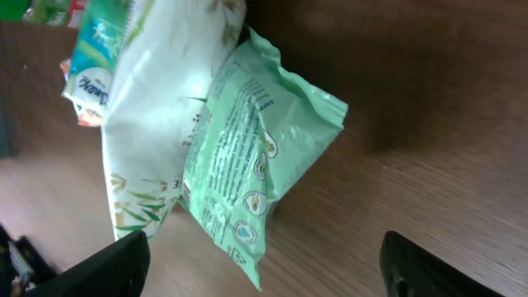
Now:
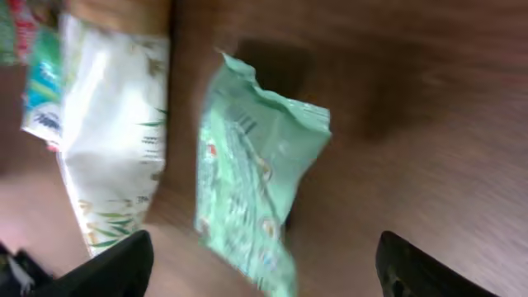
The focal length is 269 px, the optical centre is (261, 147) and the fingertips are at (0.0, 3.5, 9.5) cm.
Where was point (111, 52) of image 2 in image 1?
[189, 6]
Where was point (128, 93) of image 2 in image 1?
[193, 59]
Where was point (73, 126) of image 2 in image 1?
[123, 90]
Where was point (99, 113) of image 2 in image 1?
[155, 77]
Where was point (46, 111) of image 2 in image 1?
[92, 78]
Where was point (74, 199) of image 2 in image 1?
[108, 173]
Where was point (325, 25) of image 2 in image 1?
out of view
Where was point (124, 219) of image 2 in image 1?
[156, 203]
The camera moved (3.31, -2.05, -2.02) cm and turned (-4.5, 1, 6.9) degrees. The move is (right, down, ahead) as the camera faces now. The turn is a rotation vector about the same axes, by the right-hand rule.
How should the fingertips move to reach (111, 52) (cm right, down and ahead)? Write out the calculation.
Same point in image 1: (189, 6)
Lens distortion: small
Without the rotation = (189, 6) rotated by (4.5, -1, -6.9) degrees = (162, -12)
Disparity in y = -12 - 52 = -64 px
Pixels from centre = -12 - 147 = -159 px
Depth = (focal length * move down - pixels from centre * move ahead) / disparity = (269 * (-2.05) - (-159) * (-2.02)) / (-64) = (-551.45 - 321.18) / (-64) = -872.63 / (-64) = 13.6 cm
Right of the camera ≈ -7.7 cm
Down from the camera ≈ -4.9 cm
From the fingertips = (right, down, depth) - fingertips = (-7.7, -4.9, 13.6) - (0.0, 3.5, 9.5) = (-7.7, -8.4, 4.1) cm
Would the fingertips close on that exact spot? no
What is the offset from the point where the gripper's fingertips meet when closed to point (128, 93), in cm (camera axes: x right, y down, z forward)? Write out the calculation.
Same point in image 1: (193, 59)
Lens distortion: small
Without the rotation = (193, 59) rotated by (4.5, -1, -6.9) degrees = (174, 44)
Disparity in y = 44 - 93 = -49 px
Pixels from centre = 44 - 147 = -103 px
Depth = (focal length * move down - pixels from centre * move ahead) / disparity = (269 * (-2.05) - (-103) * (-2.02)) / (-49) = (-551.45 - 208.06) / (-49) = -759.51 / (-49) = 15.5 cm
Right of the camera = (x - centre x) * depth / focal length = (128 - 261) * 15.5 / 269 = -7.7 cm
Down from the camera = (y - centre y) * depth / focal length = (93 - 147) * 15.5 / 269 = -3.1 cm
From the fingertips = (right, down, depth) - fingertips = (-7.7, -3.1, 15.5) - (0.0, 3.5, 9.5) = (-7.7, -6.6, 6.0) cm
Would the fingertips close on that exact spot? no
